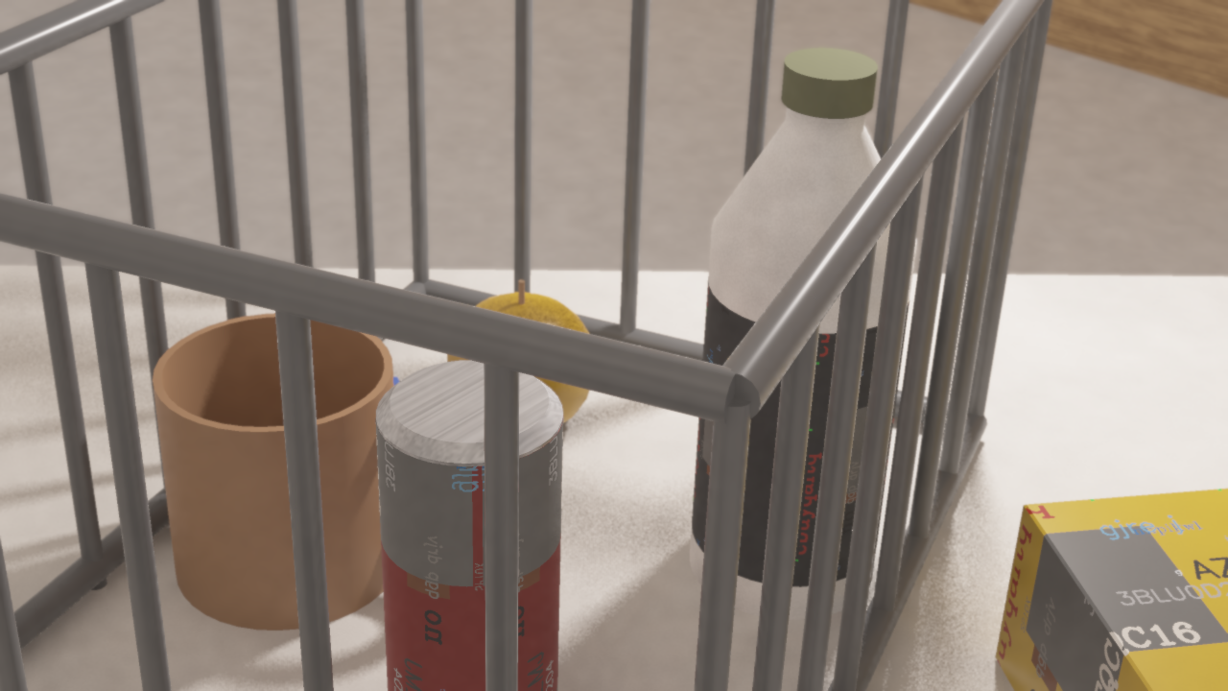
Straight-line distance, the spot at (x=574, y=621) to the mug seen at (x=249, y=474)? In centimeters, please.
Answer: 12.8
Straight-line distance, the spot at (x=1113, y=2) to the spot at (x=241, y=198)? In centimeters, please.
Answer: 158.4
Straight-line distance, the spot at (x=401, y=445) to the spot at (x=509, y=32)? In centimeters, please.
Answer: 269.2
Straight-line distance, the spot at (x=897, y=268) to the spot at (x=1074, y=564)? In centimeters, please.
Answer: 12.4
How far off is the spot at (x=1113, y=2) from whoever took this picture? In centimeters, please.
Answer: 299.6
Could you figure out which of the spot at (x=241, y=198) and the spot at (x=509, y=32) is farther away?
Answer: spot at (x=509, y=32)
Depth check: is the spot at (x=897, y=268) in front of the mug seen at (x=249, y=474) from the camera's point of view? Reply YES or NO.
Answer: YES
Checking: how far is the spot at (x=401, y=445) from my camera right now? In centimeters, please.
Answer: 46.2
